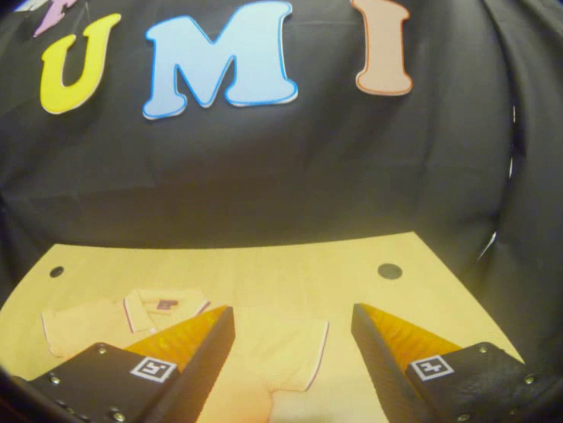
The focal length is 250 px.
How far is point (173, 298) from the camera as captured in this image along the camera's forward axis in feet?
1.446

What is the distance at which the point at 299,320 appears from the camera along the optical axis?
39.4cm

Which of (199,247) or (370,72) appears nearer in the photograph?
(370,72)

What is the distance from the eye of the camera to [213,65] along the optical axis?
0.453 meters

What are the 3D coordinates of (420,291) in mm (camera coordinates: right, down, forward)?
(278, 188, 414)

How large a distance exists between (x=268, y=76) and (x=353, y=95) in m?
0.201

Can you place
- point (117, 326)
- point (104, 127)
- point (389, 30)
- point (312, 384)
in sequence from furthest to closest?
point (104, 127) > point (389, 30) > point (117, 326) > point (312, 384)

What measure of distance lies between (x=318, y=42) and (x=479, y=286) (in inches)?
34.46

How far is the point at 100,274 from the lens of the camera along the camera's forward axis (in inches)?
19.81

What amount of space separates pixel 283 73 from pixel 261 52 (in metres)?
0.079

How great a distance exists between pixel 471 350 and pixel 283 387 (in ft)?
0.999

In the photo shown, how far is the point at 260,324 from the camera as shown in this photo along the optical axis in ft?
1.274

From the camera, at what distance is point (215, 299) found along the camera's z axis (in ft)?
1.480

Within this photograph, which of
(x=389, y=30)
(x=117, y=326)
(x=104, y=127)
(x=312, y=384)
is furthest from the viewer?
(x=104, y=127)

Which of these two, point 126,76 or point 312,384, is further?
point 126,76

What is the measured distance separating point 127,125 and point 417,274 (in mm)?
799

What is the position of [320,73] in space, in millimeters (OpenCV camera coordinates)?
(84, -351, 467)

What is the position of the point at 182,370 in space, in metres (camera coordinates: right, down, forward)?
(-0.041, 0.074, 0.075)

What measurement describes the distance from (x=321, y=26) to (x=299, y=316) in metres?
0.706

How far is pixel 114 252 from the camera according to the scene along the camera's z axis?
0.606 metres

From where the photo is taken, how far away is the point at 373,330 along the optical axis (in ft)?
0.362

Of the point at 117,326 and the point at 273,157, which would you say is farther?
the point at 273,157

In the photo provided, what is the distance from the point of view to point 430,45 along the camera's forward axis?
40.4 centimetres
